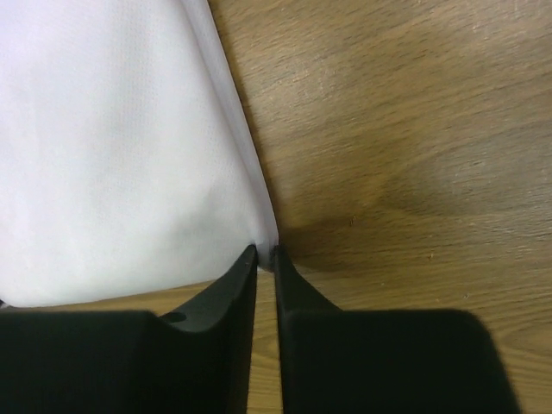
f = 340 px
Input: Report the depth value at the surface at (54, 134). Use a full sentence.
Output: The range from the camera to the surface at (54, 134) is 0.155 meters.
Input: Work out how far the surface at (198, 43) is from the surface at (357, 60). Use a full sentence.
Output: The distance separating the surface at (198, 43) and the surface at (357, 60) is roughly 0.057 meters.
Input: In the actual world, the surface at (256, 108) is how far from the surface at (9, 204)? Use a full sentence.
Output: Going straight from the surface at (256, 108) to the surface at (9, 204) covers 0.155 meters.
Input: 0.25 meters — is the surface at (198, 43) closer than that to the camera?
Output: Yes
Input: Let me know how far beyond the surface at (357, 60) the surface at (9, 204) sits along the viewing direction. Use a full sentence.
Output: The depth of the surface at (9, 204) minus the depth of the surface at (357, 60) comes out to 0.071 meters.
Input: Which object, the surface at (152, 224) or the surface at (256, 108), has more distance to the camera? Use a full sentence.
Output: From the camera's viewpoint, the farther of the surface at (152, 224) and the surface at (256, 108) is the surface at (152, 224).
